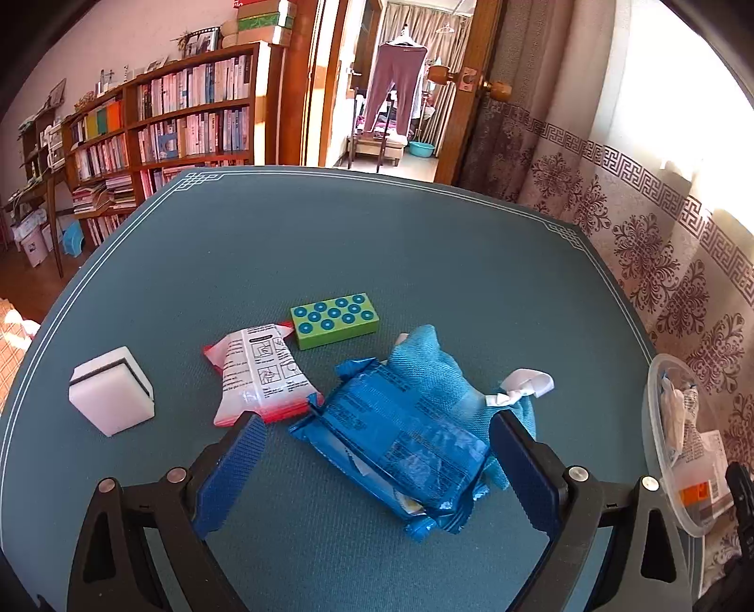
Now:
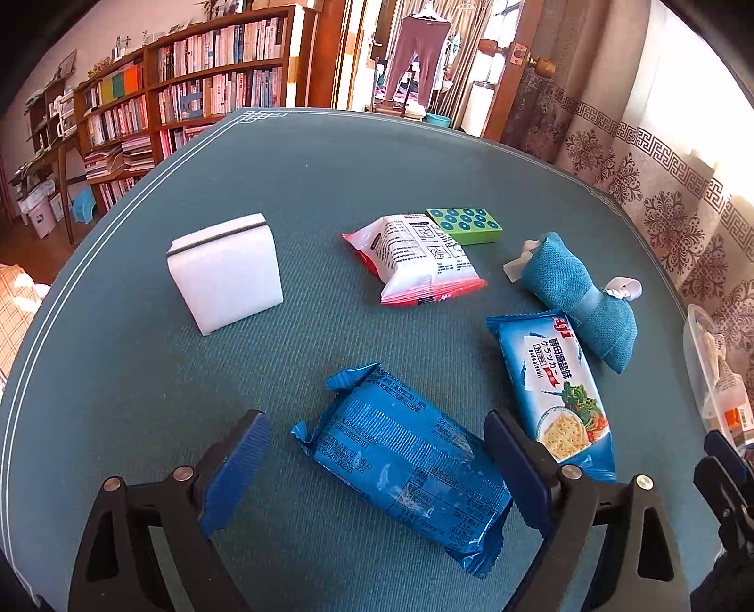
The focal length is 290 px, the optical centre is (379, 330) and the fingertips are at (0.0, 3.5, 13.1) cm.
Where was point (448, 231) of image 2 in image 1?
[304, 336]
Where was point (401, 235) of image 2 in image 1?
[235, 358]
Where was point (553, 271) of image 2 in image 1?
[407, 382]
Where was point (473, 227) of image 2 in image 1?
[339, 323]
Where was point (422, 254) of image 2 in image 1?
[248, 381]
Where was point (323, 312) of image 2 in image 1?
[181, 427]
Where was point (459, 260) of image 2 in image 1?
[291, 381]
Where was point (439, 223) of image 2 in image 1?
[297, 327]
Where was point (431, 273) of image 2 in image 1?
[258, 399]
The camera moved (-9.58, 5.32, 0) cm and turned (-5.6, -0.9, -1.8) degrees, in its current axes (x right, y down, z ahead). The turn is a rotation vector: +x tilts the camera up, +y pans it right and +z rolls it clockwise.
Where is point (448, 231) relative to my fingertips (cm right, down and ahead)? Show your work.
In image 1: (304, 336)
Lens distortion: small
Corrected for the turn = (304, 336) rotated by (5.6, 0.9, 1.8) degrees = (309, 305)
Shift in x = 309 − 448 = -139 px
Pixels from centre = 309 − 379 = -70 px
Depth = (focal length × move right − pixels from centre × move ahead) ÷ shift = (290 × (-9.58) − (-70) × 0) ÷ (-139) = (-2778.2 − 0) ÷ (-139) = -2778.2 ÷ (-139) = 20.0 cm
Right of the camera ≈ 5.1 cm
Down from the camera ≈ -7.3 cm
From the fingertips = (right, down, depth) − fingertips = (5.1, -7.3, 20.0) − (0.0, 3.5, 13.1) = (5.1, -10.8, 6.9) cm
Between the fingers? no
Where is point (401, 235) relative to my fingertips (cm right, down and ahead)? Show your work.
In image 1: (235, 358)
Lens distortion: too large to triangulate
Depth ≈ 16.0 cm
Right of the camera ≈ 1.3 cm
Down from the camera ≈ -5.5 cm
From the fingertips = (right, down, depth) − fingertips = (1.3, -5.5, 16.0) − (0.0, 3.5, 13.1) = (1.3, -9.0, 2.9) cm
Between the fingers? no
